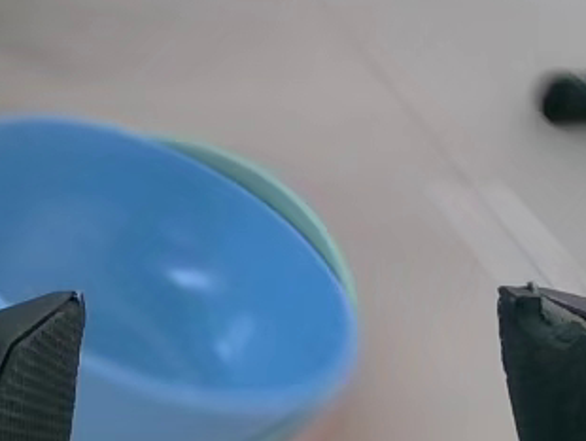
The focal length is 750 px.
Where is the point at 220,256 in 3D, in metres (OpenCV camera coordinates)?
(-0.027, 0.013, 0.271)

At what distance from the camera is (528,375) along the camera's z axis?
94mm

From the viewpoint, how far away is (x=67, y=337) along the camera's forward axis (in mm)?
94

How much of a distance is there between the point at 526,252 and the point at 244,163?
151mm

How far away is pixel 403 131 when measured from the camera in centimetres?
44.8

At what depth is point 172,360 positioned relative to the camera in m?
0.26

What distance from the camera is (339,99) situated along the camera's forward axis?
456 millimetres

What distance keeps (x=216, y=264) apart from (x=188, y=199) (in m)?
0.03

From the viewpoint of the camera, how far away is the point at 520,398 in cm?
9.7

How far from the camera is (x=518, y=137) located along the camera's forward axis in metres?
0.48

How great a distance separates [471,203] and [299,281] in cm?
18.4

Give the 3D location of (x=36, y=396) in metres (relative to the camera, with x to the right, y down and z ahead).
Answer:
(-0.028, 0.019, 0.080)

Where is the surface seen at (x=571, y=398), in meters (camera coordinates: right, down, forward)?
(0.030, 0.019, 0.082)

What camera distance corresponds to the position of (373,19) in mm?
553

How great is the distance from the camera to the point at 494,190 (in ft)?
1.39
